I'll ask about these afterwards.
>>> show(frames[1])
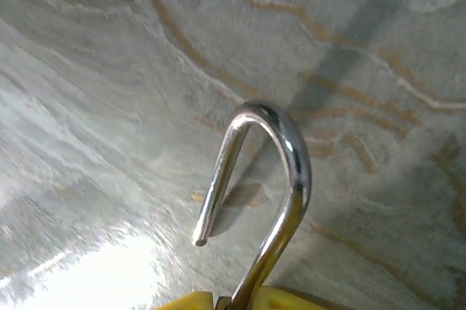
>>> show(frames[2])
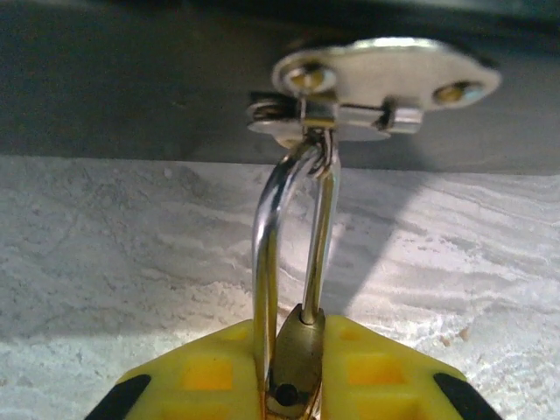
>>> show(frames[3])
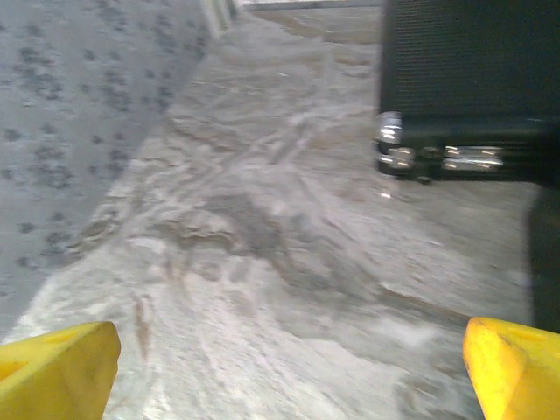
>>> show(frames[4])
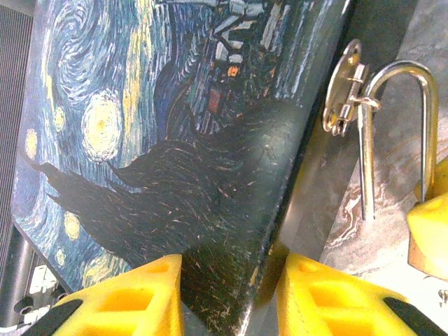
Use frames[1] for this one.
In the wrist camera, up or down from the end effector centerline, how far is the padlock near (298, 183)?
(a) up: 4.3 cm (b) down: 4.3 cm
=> (a)
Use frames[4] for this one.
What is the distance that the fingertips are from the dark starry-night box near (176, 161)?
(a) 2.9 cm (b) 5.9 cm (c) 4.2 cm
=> (c)
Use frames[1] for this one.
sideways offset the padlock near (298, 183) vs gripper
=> Right: 1.1 cm
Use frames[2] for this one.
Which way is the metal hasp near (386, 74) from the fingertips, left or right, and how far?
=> Right: 1.3 cm
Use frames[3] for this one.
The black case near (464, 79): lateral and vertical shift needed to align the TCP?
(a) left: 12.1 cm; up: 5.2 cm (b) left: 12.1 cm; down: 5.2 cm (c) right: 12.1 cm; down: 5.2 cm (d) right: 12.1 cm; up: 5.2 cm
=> (d)
